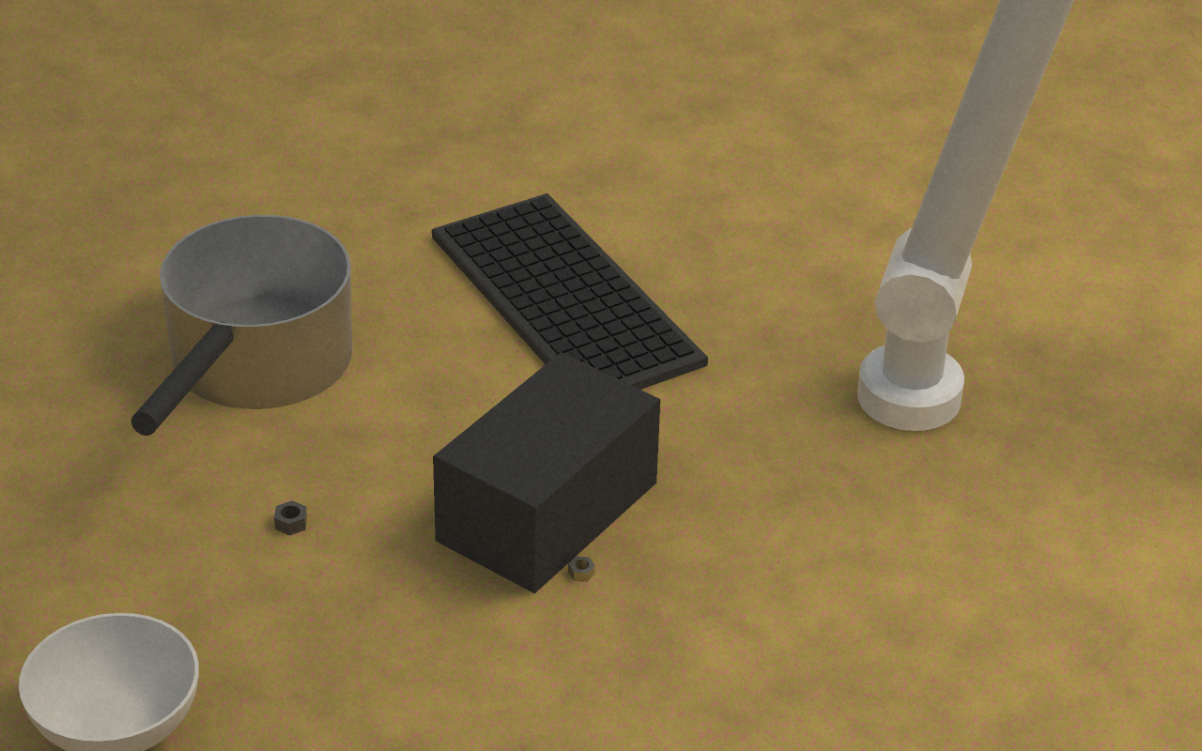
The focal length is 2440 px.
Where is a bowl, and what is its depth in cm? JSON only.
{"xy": [110, 682], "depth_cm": 190.7}
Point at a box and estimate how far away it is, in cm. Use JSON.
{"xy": [546, 471], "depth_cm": 197.8}
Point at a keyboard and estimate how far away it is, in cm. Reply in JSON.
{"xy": [567, 293], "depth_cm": 230.0}
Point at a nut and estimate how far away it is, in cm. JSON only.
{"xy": [581, 564], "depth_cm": 202.6}
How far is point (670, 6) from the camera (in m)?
2.752
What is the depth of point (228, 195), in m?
2.442
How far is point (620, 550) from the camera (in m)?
2.047
